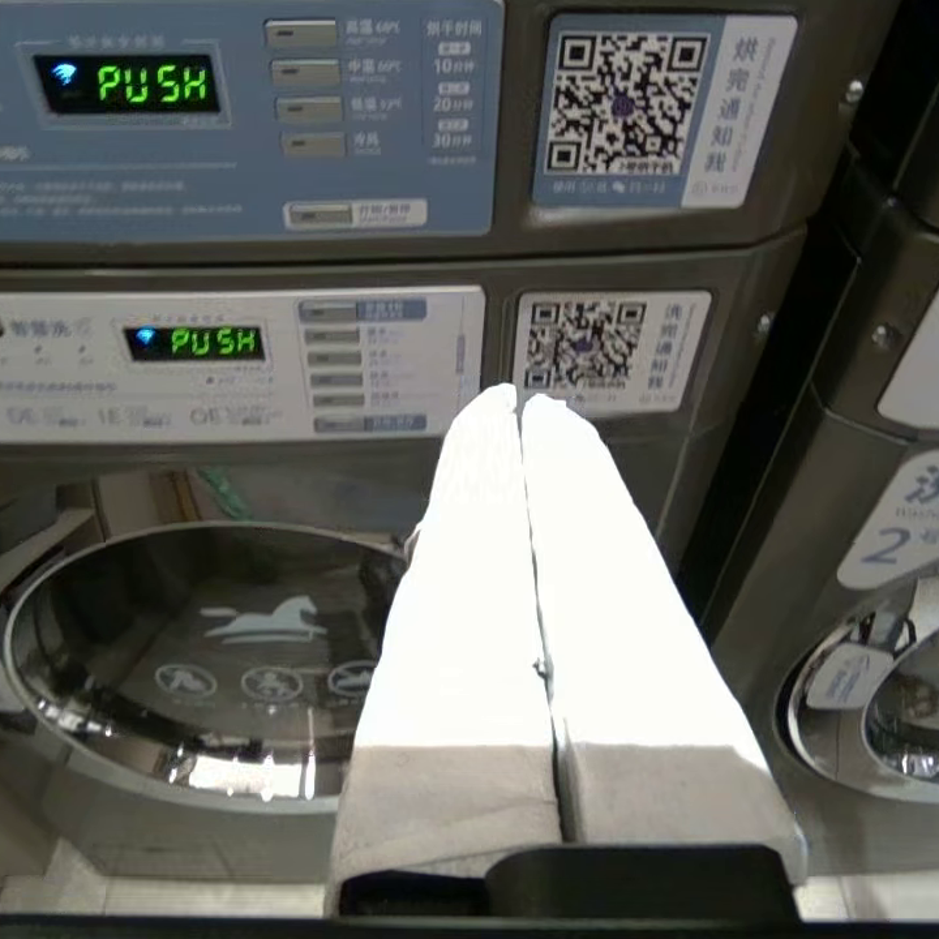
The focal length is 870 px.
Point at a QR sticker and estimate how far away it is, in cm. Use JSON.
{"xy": [627, 73], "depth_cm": 35.3}
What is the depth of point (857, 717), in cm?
77.9
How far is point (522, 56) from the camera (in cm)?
34.0
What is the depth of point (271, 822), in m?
0.95
